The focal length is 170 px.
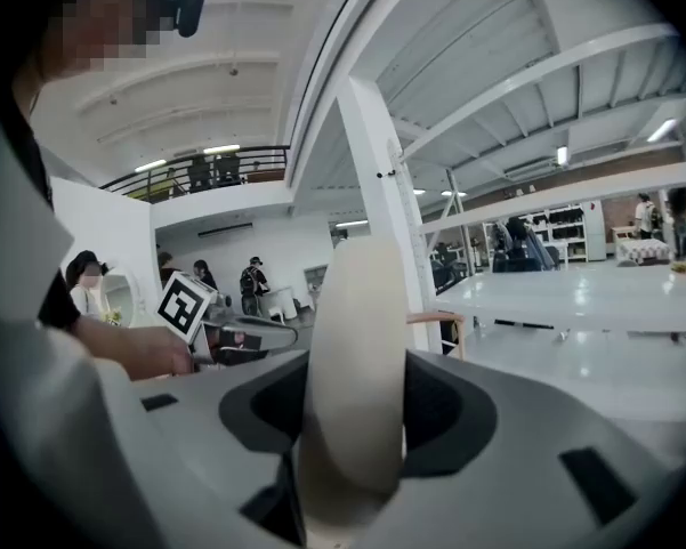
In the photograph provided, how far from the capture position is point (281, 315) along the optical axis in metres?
3.673

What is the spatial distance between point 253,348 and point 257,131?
6631mm

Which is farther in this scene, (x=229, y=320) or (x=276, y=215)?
(x=276, y=215)

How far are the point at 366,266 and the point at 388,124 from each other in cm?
127.6

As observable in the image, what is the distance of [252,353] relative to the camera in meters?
0.239

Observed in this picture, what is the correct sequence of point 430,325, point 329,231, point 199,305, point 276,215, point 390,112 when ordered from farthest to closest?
1. point 329,231
2. point 276,215
3. point 390,112
4. point 430,325
5. point 199,305

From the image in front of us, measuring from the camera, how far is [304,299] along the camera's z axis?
435.1 centimetres

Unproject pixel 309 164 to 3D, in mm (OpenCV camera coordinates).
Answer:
(-451, -1424, 1983)

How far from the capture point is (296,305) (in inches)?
166.15

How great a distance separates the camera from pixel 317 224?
14.698 feet

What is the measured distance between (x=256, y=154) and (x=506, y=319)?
461.6 cm

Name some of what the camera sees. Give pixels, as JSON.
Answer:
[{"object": "handset", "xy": [355, 364]}]

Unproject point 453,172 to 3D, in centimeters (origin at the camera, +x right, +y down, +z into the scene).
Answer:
(83.5, -77.1, 102.5)

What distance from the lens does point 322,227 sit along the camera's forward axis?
4.543 meters

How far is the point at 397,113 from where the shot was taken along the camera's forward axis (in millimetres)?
1469

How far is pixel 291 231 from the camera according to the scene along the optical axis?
4.165m

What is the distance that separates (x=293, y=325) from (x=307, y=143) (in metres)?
3.166

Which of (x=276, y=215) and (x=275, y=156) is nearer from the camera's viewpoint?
(x=275, y=156)
